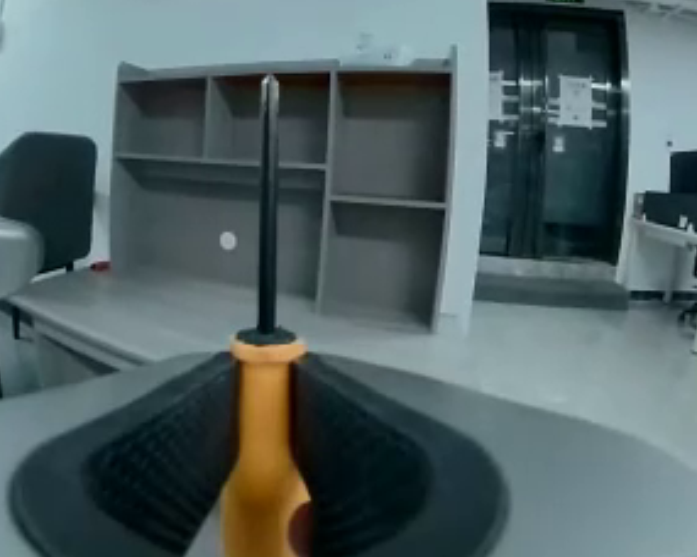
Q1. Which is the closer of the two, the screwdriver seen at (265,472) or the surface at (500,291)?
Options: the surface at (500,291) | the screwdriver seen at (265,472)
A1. the screwdriver seen at (265,472)

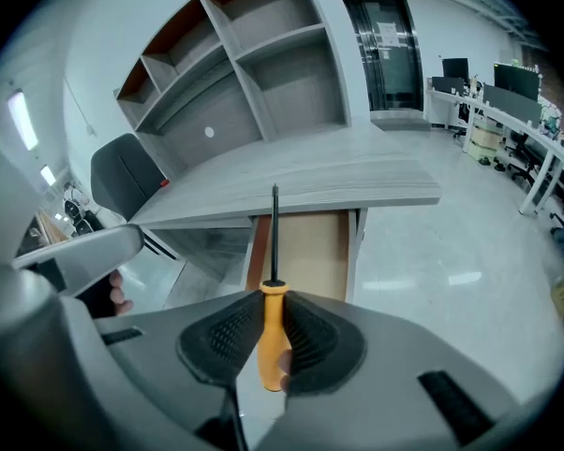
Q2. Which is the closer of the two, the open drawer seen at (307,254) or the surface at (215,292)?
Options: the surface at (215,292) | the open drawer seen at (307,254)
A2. the open drawer seen at (307,254)

